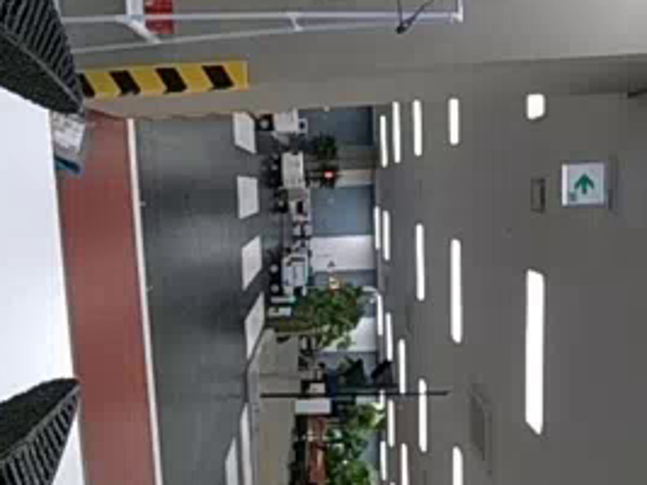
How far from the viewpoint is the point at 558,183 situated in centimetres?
373.4

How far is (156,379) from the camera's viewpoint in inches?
133.42

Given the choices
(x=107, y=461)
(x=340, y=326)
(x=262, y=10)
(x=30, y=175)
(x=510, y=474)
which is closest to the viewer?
(x=30, y=175)

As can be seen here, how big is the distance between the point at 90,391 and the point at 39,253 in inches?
89.30

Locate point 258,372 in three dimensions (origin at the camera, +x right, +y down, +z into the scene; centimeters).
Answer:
(-89.7, 176.2, 707.9)

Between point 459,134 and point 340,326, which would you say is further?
point 340,326

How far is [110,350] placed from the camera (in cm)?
270.1

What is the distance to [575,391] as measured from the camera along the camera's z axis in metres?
3.56

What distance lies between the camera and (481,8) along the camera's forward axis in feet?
6.53

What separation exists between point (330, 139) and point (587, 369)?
771.4 centimetres

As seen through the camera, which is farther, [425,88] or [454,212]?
[454,212]

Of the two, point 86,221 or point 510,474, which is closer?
point 86,221

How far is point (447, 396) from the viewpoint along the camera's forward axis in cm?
741.6

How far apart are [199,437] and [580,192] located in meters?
3.37

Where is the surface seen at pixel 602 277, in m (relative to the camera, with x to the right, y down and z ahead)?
(1.638, 0.208, 3.196)

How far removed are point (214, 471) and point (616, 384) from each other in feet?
11.05

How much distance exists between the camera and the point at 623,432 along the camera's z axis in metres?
3.00

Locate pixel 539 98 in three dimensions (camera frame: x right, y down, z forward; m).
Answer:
(1.560, -1.049, 3.916)

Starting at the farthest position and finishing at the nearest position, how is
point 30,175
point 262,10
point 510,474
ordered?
point 510,474 → point 262,10 → point 30,175

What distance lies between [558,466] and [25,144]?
13.995ft

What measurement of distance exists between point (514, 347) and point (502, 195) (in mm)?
1364

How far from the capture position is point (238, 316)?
6.43 meters

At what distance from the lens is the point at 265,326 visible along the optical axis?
8.72m
